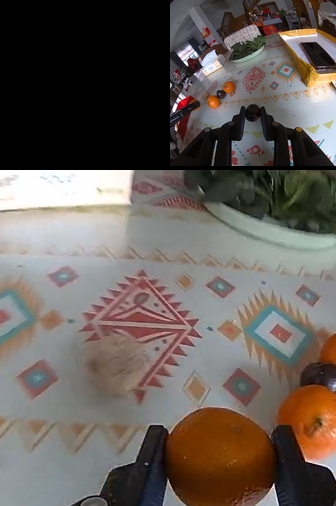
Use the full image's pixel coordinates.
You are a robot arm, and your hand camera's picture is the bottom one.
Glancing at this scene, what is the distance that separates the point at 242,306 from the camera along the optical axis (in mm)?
248

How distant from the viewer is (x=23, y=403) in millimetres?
177

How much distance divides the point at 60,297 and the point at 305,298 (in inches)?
7.04

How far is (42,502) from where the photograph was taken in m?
0.143

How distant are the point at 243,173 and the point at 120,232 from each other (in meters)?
0.129

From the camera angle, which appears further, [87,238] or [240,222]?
[240,222]

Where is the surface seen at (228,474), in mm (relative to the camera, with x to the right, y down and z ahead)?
(15, 36, 90)

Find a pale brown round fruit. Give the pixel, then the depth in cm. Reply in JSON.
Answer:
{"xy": [116, 365], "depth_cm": 17.9}

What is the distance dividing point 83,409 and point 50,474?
0.038 metres

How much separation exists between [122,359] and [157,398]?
0.091ft

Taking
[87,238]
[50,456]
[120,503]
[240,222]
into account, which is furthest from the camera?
[240,222]

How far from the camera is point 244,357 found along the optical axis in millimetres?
217

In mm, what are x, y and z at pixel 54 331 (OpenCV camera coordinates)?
(-69, -4, 213)

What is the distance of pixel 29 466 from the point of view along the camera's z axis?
0.504ft

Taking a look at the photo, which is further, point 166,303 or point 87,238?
point 87,238

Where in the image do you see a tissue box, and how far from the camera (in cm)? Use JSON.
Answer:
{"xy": [56, 175], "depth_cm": 28.5}

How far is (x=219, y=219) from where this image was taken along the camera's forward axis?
13.15 inches

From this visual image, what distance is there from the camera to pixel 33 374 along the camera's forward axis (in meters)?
0.189

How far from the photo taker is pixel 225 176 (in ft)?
1.036
